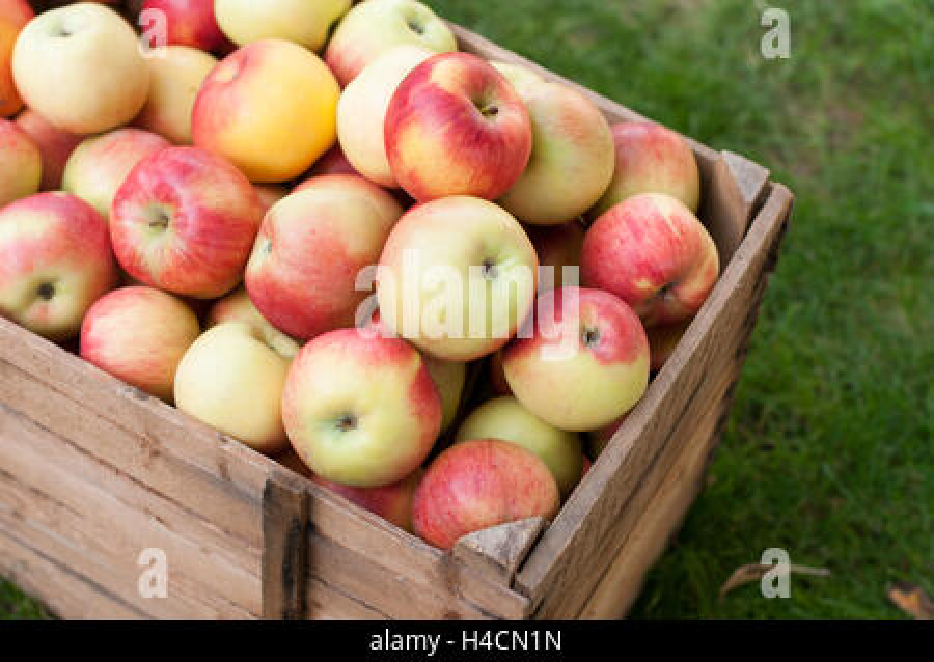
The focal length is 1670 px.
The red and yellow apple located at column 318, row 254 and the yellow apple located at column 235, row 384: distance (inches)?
roughly 3 inches
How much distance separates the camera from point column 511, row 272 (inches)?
roughly 30 inches
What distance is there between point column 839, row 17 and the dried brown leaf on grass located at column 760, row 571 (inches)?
roughly 22 inches
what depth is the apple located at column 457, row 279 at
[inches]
roughly 29 inches
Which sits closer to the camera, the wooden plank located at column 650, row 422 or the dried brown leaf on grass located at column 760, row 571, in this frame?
the wooden plank
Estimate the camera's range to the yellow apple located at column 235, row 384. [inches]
roughly 30 inches
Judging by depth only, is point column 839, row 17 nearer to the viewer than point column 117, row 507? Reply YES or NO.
NO
